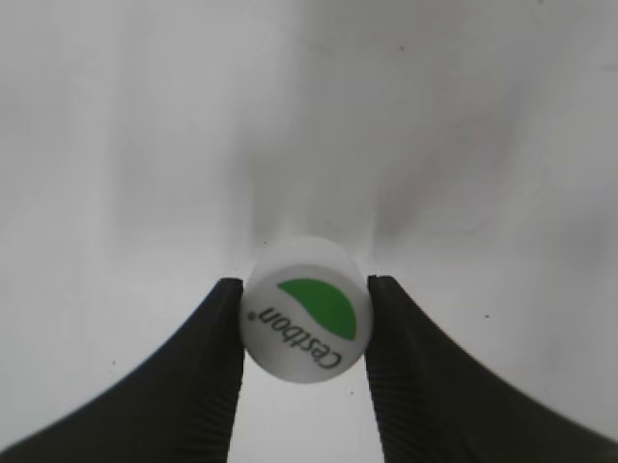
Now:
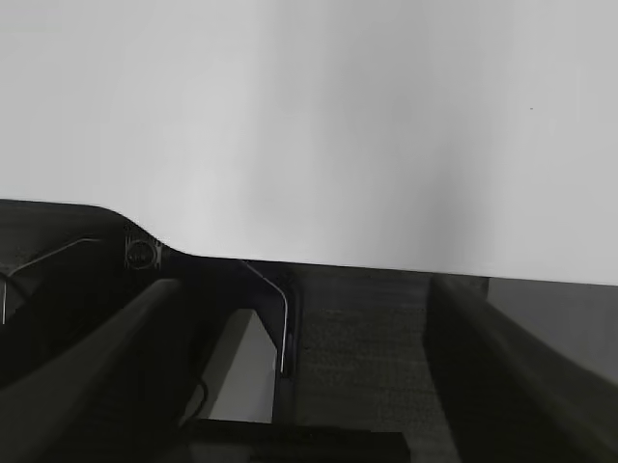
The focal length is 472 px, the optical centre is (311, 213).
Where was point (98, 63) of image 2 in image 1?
out of view
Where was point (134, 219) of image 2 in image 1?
out of view
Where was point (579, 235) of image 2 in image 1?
out of view
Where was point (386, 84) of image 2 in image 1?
out of view
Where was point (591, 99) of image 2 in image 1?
out of view
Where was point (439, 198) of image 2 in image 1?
out of view
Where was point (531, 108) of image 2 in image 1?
out of view
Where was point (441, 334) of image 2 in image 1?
on the gripper
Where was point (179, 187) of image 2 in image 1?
out of view
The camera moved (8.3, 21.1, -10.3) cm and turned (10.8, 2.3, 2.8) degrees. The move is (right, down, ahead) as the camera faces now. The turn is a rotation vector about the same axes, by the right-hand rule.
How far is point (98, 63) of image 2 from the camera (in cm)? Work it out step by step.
Same point in image 1: out of view, so can't triangulate
Depth by eye ~ 24.9 cm
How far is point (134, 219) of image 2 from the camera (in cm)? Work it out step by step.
Same point in image 1: out of view, so can't triangulate
Depth by eye ~ 25.8 cm
